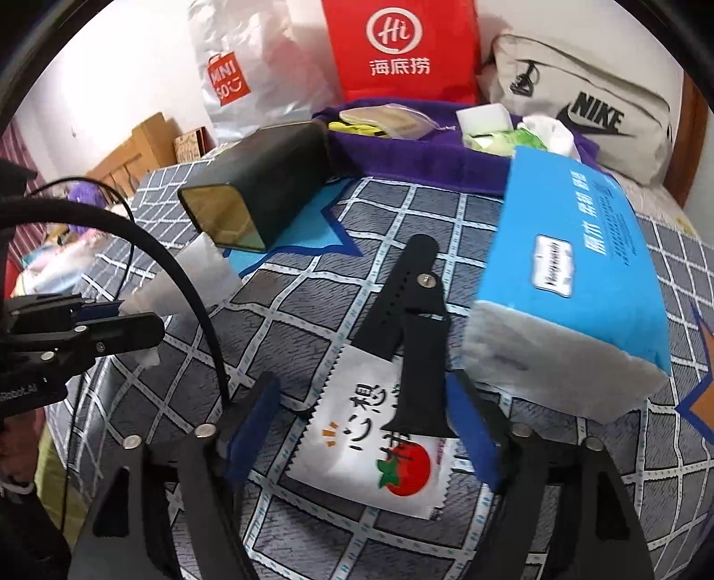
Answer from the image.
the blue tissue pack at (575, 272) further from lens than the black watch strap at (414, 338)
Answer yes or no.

no

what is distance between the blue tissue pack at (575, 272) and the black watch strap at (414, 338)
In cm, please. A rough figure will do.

8

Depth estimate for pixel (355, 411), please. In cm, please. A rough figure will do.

11

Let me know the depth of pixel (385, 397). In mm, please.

111

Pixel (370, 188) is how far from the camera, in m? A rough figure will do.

0.22

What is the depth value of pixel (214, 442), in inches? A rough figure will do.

3

